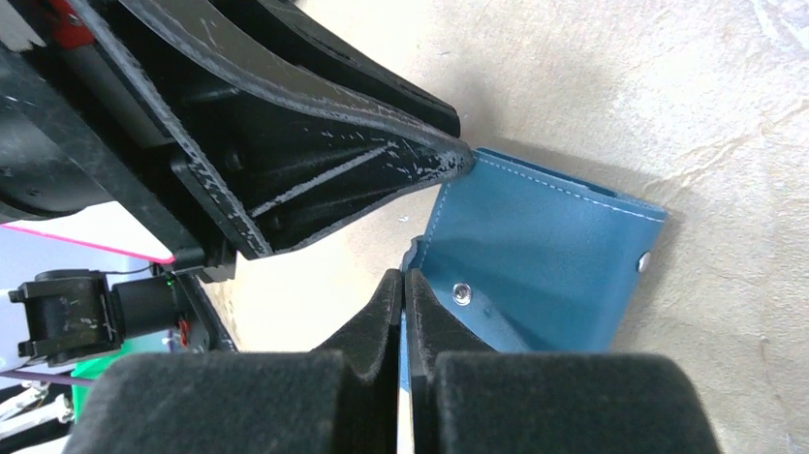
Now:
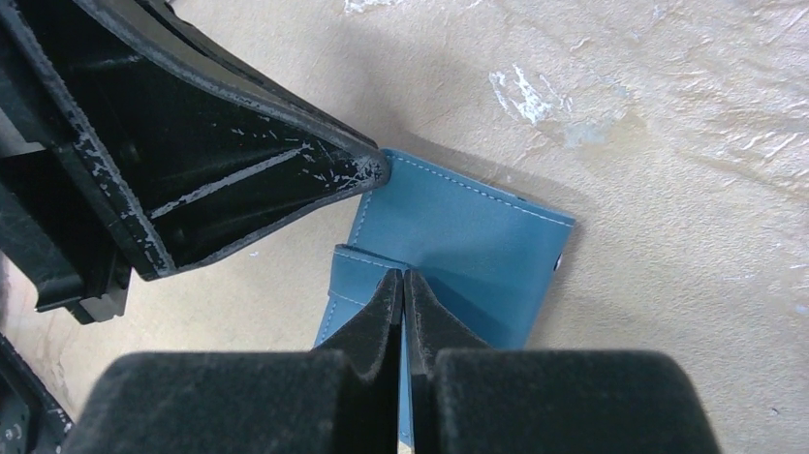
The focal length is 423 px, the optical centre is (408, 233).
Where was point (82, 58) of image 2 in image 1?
moved
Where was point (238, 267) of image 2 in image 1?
[387, 232]
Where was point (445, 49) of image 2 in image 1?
out of view
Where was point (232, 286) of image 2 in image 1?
[379, 250]
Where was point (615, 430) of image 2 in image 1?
on the gripper
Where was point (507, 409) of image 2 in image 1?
on the gripper
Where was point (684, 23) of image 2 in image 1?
out of view
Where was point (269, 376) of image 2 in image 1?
on the gripper
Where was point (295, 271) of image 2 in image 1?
hidden
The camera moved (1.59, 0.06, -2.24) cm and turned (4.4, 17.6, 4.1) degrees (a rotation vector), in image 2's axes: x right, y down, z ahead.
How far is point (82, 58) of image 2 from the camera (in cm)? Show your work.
In image 1: it moved, so can't triangulate
Depth ~ 9.4 cm
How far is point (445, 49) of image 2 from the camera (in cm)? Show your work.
In image 1: out of view, so can't triangulate
Depth ~ 15.7 cm
